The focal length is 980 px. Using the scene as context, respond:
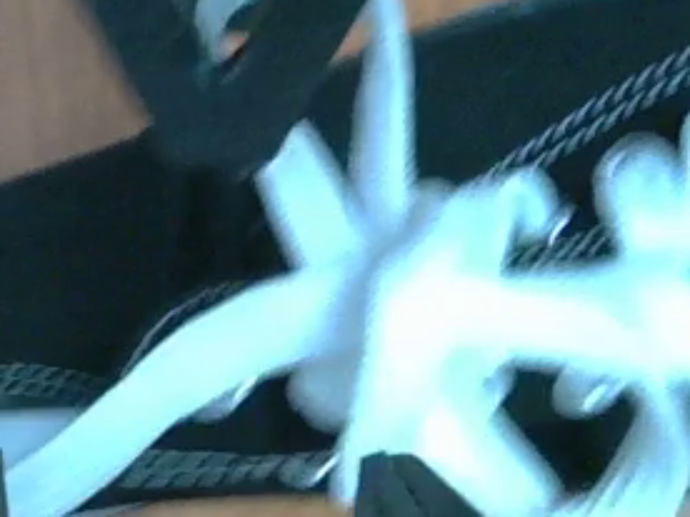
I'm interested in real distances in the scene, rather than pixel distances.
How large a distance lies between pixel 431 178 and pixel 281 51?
5.2 cm

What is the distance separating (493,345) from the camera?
4.91 inches

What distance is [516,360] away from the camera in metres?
0.138

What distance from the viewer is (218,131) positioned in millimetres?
121

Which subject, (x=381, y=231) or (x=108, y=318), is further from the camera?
(x=108, y=318)

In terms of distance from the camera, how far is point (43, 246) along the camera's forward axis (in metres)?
0.165

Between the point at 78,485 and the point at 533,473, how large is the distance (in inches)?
2.36

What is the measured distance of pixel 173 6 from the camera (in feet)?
0.364

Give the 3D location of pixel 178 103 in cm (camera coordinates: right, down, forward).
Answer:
(-2.0, -1.9, 11.8)

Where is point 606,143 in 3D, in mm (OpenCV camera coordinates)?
(38, -17, 152)

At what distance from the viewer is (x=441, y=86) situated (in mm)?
164

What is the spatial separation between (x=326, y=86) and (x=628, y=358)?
60 millimetres

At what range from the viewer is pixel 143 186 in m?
0.165

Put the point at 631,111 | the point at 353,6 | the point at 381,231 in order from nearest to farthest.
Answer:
the point at 353,6, the point at 381,231, the point at 631,111

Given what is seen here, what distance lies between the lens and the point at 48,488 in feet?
0.415

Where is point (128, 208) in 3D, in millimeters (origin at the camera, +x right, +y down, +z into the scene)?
(-37, -8, 164)

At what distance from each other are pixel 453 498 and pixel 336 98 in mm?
81

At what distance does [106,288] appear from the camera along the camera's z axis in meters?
0.163

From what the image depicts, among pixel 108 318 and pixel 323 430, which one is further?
pixel 108 318

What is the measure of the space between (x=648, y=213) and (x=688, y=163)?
0.036 feet

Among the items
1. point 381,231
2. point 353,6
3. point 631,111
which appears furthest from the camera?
point 631,111

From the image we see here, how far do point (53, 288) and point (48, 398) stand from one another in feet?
0.061
